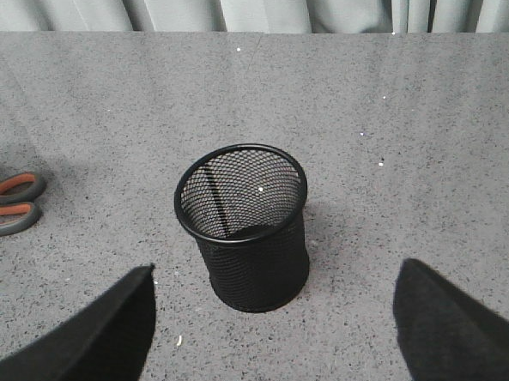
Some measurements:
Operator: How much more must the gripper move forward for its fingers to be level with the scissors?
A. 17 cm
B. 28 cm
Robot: B.
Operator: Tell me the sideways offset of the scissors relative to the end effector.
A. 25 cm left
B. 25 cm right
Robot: A.
